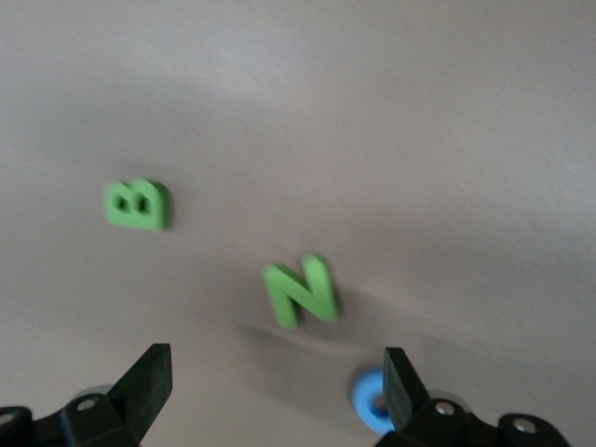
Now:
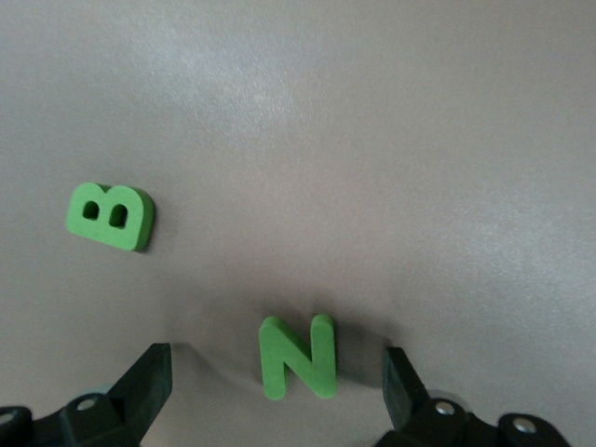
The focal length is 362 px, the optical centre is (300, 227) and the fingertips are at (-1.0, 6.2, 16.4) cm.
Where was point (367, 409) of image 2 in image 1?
[370, 329]
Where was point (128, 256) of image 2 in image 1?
[154, 236]
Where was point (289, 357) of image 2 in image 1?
[292, 292]
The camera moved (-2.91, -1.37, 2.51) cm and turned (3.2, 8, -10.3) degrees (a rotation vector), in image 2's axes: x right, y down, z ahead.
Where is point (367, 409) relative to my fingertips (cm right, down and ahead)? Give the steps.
Match in image 1: (370, 329)
Lens distortion: small
Corrected for the turn = (370, 329) rotated by (-3.2, -8, 10.3) degrees = (299, 356)
Parallax in x = 299 − 367 = -68 px
Pixels from centre = 299 − 300 = -1 px
Depth = (focal length × move right − pixels from centre × move ahead) / parallax = (362 × (-2.91) − (-1) × 2.51) / (-68) = (-1053.42 − (-2.51)) / (-68) = -1050.91 / (-68) = 15.5 cm
Right of the camera = (x − centre x) × depth / focal length = (367 − 300) × 15.5 / 362 = 2.9 cm
Down from the camera = (y − centre y) × depth / focal length = (409 − 227) × 15.5 / 362 = 7.8 cm
Offset = (right, down, depth) − fingertips = (2.9, 7.8, 15.5) − (-1.0, 6.2, 16.4) = (3.9, 1.6, -0.9) cm
Would the fingertips close on that exact spot? maybe
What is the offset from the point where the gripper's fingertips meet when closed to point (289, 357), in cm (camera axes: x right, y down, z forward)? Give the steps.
Match in image 1: (292, 292)
Lens distortion: small
Corrected for the turn = (292, 292) rotated by (-3.2, -8, 10.3) degrees = (227, 307)
Parallax in x = 227 − 289 = -62 px
Pixels from centre = 227 − 300 = -73 px
Depth = (focal length × move right − pixels from centre × move ahead) / parallax = (362 × (-2.91) − (-73) × 2.51) / (-62) = (-1053.42 − (-183.23)) / (-62) = -870.19 / (-62) = 14.0 cm
Right of the camera = (x − centre x) × depth / focal length = (289 − 300) × 14.0 / 362 = -0.4 cm
Down from the camera = (y − centre y) × depth / focal length = (357 − 227) × 14.0 / 362 = 5.0 cm
Offset = (right, down, depth) − fingertips = (-0.4, 5.0, 14.0) − (-1.0, 6.2, 16.4) = (0.6, -1.2, -2.4) cm
Would the fingertips close on that exact spot? maybe
